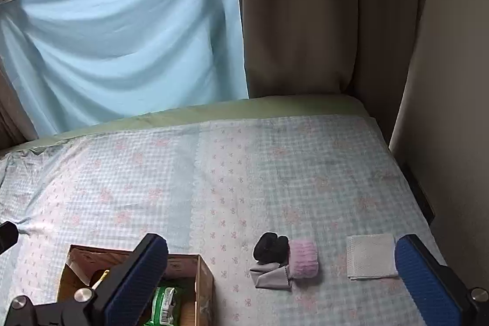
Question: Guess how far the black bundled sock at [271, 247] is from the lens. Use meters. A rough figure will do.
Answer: Close to 0.51 meters.

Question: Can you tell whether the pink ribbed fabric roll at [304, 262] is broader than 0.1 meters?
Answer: No

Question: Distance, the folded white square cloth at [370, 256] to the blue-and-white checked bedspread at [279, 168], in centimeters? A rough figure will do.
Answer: Best guess: 32 centimeters.

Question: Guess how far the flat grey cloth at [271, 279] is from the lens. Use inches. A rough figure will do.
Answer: Approximately 19 inches.

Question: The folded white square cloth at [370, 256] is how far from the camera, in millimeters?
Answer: I'd say 508 millimeters.

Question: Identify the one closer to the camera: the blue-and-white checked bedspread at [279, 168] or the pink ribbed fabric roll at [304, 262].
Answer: The closer one is the pink ribbed fabric roll.

